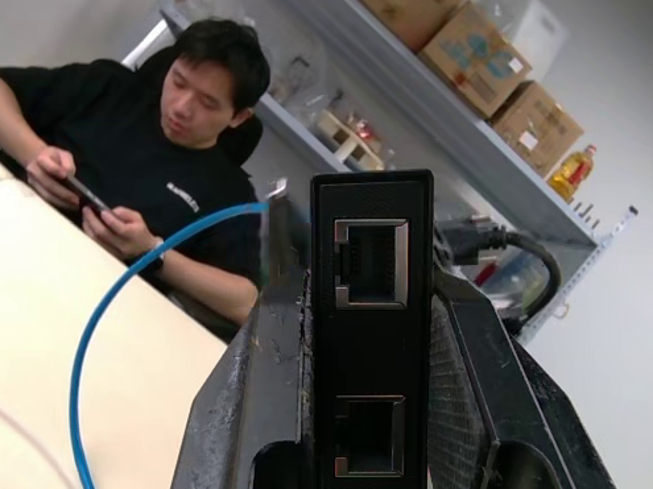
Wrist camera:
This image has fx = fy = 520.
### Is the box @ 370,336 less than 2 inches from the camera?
no

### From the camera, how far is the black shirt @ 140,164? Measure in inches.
That's 38 inches.

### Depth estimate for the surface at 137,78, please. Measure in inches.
The surface at 137,78 sits about 41 inches away.

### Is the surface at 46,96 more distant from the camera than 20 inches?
yes

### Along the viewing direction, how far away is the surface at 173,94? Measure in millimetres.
It's about 966 millimetres away.

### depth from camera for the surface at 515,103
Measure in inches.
Roughly 61 inches.

